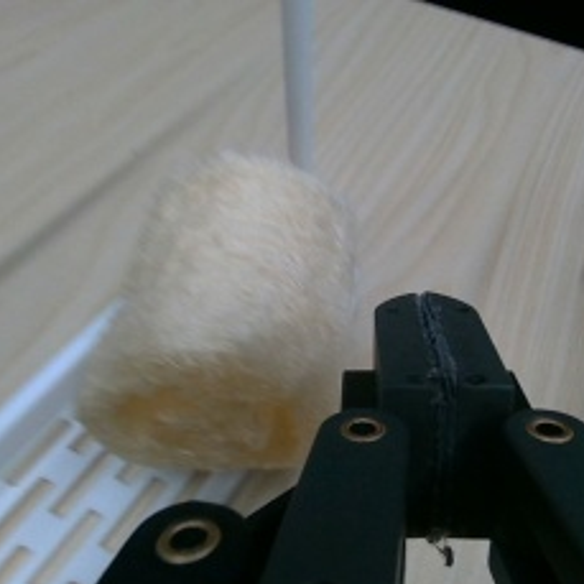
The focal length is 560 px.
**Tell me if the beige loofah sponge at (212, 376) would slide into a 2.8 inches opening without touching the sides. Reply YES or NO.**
YES

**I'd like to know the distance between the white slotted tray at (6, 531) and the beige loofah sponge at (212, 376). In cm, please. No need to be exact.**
8

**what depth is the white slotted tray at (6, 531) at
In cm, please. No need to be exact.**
15

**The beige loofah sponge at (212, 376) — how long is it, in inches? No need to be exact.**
3

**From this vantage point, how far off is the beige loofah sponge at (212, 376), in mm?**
121

